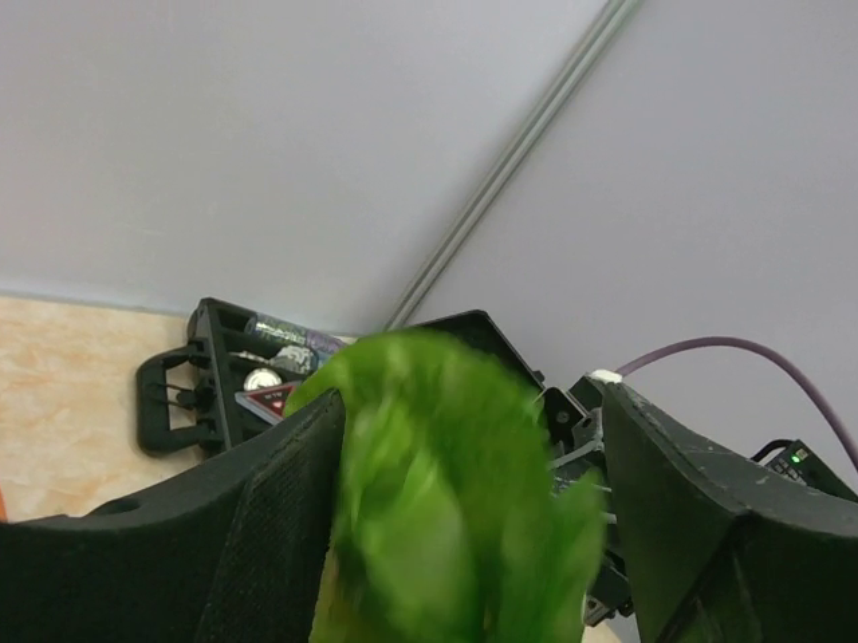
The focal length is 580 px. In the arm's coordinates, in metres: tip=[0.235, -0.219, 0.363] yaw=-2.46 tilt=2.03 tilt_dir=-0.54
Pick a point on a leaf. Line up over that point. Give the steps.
Leaf: pixel (436, 496)
Spot straight below the gripper: below the image
Offset right in the image: about 0.000 m
Offset up in the image: about -0.026 m (measured in the arm's xy plane; from this camera angle, the point appears above the landing spot)
Image right, in the arm's axes = (cos(yaw), sin(yaw)) = (cos(-2.46), sin(-2.46)) = (-0.777, -0.630)
Image up, in the arm's axes = (-sin(yaw), cos(yaw)) = (0.630, -0.777)
Move = offset right * image right + offset up * image up = 0.000 * (-0.777, -0.630) + (-0.026) * (0.630, -0.777) = (-0.016, 0.020) m
Target = tip + move = (0.235, -0.219) + (-0.016, 0.020) = (0.219, -0.199) m
Length of the move = sqrt((-0.016)^2 + 0.020^2) = 0.026 m
Lined up to begin with (within 0.02 m)? 0.026 >= 0.02, so no
